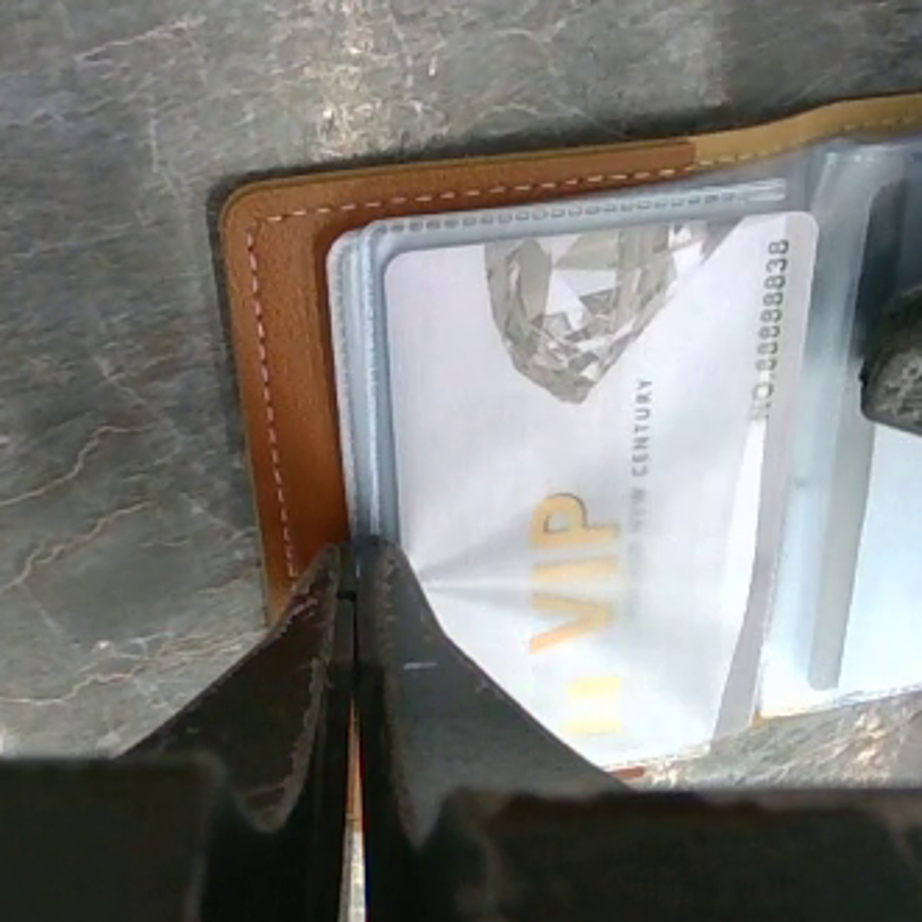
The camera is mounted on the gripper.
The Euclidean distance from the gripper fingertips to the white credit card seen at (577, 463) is 1.3 inches.
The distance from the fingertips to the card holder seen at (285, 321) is 1.5 inches.
